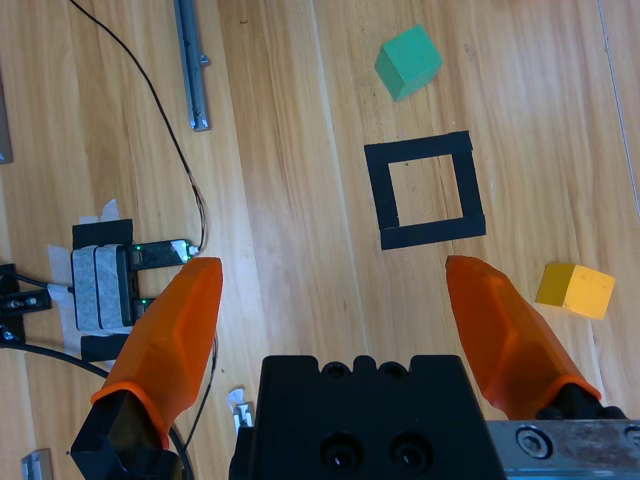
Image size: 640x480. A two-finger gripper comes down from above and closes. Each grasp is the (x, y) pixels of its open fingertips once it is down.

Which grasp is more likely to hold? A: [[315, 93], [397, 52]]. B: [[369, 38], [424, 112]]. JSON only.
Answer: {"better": "B", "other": "finger_hits_object"}

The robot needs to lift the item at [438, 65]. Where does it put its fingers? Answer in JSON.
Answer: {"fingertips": [[360, 66], [447, 78]]}

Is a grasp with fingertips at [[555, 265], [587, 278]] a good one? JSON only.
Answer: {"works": false, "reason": "too_narrow"}

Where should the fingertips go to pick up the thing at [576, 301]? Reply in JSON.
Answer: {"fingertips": [[559, 332], [581, 251]]}

